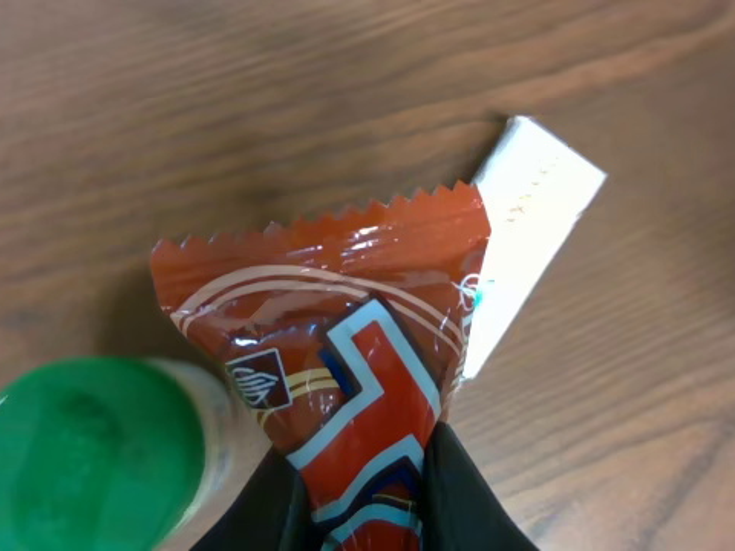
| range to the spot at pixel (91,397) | 0.15 m |
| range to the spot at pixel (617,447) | 0.24 m |
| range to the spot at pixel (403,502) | 0.07 m |
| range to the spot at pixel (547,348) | 0.24 m |
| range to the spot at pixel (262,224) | 0.24 m |
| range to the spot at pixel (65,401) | 0.15 m |
